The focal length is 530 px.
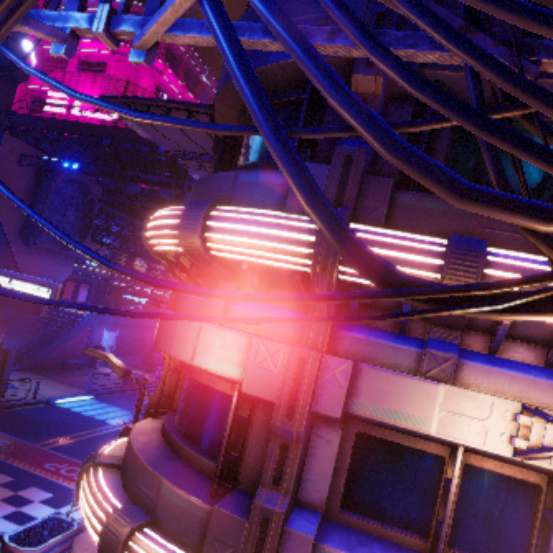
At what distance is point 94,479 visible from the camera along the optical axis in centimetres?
877

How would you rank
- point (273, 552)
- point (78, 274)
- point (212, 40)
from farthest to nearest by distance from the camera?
1. point (78, 274)
2. point (273, 552)
3. point (212, 40)

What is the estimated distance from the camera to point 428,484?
724 cm

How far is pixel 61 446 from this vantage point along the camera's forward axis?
24.5 m

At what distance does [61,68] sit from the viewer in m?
57.1

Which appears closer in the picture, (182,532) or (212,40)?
(212,40)

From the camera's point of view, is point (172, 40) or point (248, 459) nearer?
point (172, 40)

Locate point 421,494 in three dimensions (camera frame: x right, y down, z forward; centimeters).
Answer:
(194, 293, 724)

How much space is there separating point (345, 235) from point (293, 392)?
10.9 ft

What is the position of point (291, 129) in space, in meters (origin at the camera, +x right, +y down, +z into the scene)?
(0.12, -1.29, 4.62)

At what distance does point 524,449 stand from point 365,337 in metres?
2.26

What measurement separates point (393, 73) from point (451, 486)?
5.16m

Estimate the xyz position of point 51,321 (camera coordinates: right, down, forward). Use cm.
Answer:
(-1939, 381, 4465)

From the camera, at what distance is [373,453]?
7452 mm

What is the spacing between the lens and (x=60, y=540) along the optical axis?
1428 cm

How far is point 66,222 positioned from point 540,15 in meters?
27.4

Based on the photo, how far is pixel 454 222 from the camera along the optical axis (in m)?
6.91

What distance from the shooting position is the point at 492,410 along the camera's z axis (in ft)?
21.4

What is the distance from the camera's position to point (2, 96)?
28.6 meters

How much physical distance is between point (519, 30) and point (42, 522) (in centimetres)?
1631

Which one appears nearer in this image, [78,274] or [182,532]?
[182,532]

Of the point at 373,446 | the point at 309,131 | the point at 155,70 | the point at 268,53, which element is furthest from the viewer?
the point at 155,70

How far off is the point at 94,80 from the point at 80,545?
48.3m
